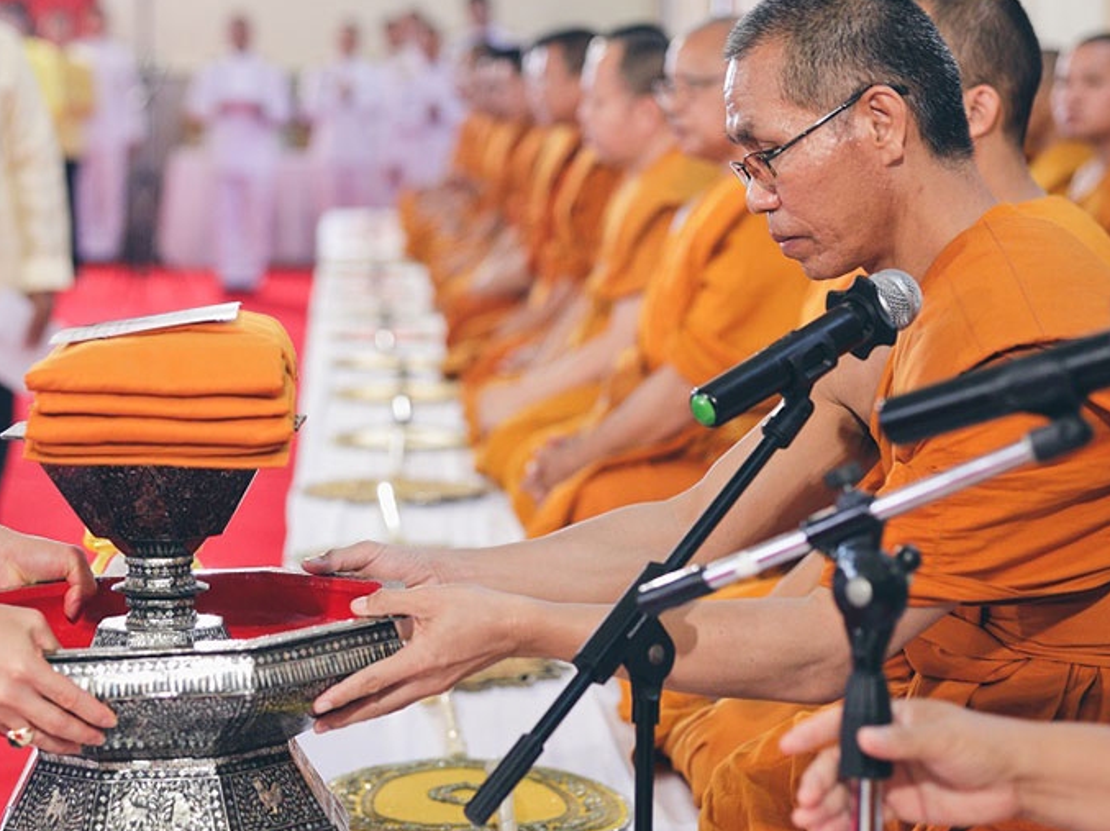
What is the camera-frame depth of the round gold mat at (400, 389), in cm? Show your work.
Opposite edges: (329, 394), (454, 390)
Actual size parallel to the image plane ≈ 36.3 cm
Size in pixels = sqrt((454 - 329)^2 + (394 - 390)^2) = 125 px
Focal length ≈ 2070 px
Distance from the camera = focal length * actual size / size in pixels = 2070 * 36.3 / 125 = 601.1 cm
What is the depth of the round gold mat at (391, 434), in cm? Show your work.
Opposite edges: (335, 437), (465, 438)
Actual size parallel to the image plane ≈ 32.8 cm
Size in pixels = sqrt((465 - 335)^2 + (438 - 437)^2) = 130 px
Distance from the camera = focal length * actual size / size in pixels = 2070 * 32.8 / 130 = 522.3 cm
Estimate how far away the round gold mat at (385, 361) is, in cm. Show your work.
Opposite edges: (329, 361), (440, 364)
Actual size parallel to the image plane ≈ 35.0 cm
Size in pixels = sqrt((440 - 329)^2 + (364 - 361)^2) = 111 px
Distance from the camera = focal length * actual size / size in pixels = 2070 * 35.0 / 111 = 652.7 cm
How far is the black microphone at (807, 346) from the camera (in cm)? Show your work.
Opposite edges: (692, 414), (918, 286)
Actual size parallel to the image plane ≈ 20.4 cm
Size in pixels = sqrt((918 - 692)^2 + (414 - 286)^2) = 260 px
Distance from the camera = focal length * actual size / size in pixels = 2070 * 20.4 / 260 = 162.4 cm
